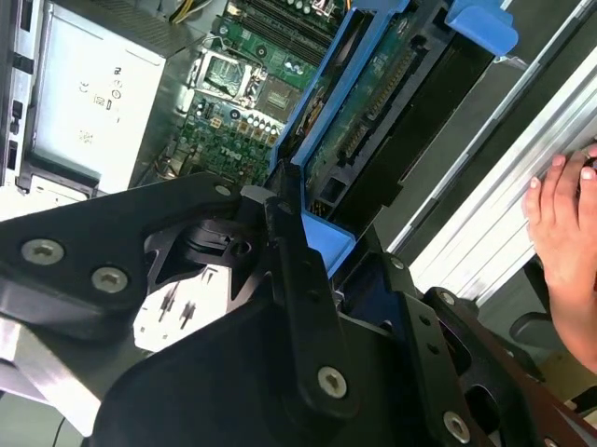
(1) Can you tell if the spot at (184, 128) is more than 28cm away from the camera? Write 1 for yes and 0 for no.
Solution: 1
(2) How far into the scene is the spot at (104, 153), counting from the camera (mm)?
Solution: 299mm
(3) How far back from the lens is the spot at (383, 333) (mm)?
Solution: 92mm
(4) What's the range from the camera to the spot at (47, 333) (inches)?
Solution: 2.4in
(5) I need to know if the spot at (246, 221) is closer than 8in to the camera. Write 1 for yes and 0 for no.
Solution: 1
